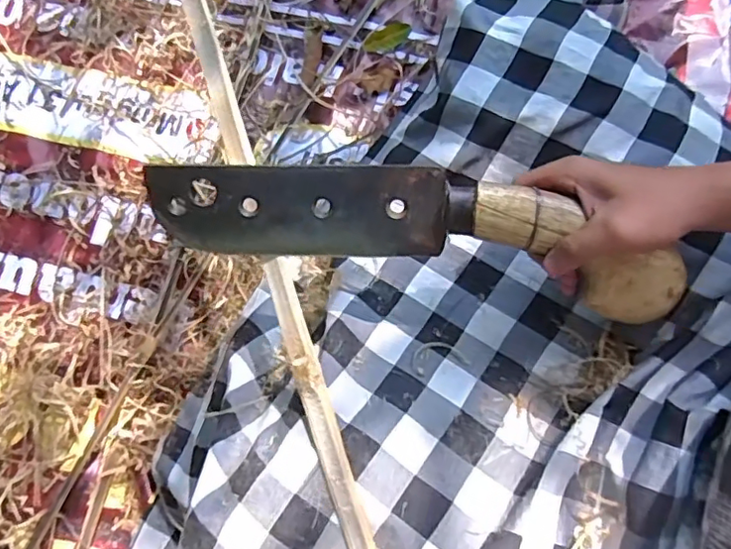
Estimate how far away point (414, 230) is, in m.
0.40
